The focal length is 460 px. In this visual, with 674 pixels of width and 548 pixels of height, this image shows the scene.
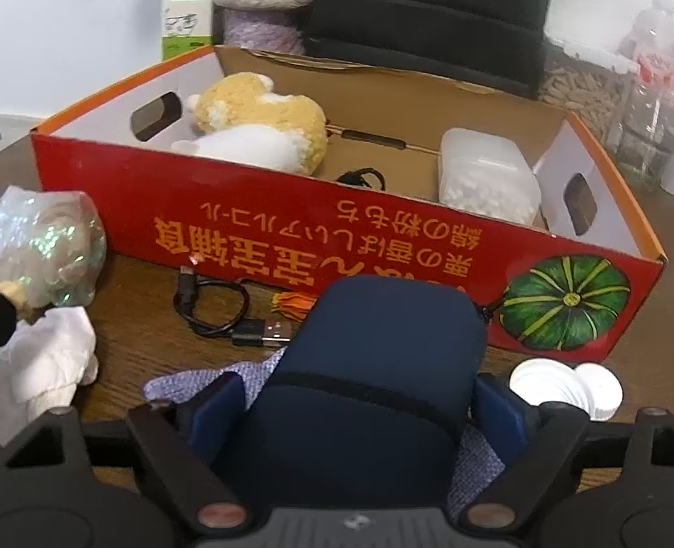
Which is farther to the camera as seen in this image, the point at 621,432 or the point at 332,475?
the point at 332,475

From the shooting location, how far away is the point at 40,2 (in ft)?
2.178

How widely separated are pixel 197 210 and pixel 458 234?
11.8 centimetres

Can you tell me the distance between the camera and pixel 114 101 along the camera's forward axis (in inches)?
10.60

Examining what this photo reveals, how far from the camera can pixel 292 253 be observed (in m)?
0.210

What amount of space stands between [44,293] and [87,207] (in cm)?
4.7

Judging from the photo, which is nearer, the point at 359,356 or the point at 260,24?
the point at 359,356

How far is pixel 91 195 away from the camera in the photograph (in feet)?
0.725

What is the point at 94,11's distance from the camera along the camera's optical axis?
0.654 metres

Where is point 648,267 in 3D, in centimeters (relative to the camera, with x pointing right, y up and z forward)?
(13.6, 0.3, 16.7)

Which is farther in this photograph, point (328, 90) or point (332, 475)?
point (328, 90)

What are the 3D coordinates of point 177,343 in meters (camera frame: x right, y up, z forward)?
(-0.074, -0.032, 0.202)

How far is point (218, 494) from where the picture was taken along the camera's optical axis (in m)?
0.062

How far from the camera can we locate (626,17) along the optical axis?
1.447ft

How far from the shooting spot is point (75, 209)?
0.194 m

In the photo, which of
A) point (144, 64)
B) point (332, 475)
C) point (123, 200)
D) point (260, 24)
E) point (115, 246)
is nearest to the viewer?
point (332, 475)

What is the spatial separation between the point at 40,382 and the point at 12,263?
0.060 m

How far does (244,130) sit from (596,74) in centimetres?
39.3

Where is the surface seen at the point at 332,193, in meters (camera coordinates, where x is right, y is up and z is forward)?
(-0.002, 0.032, 0.184)

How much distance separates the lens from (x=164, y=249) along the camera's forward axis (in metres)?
0.232

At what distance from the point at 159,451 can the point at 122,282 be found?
17.8 centimetres

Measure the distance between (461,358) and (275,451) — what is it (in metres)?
0.066

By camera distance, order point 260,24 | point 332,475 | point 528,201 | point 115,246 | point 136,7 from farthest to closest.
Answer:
point 136,7 → point 260,24 → point 528,201 → point 115,246 → point 332,475
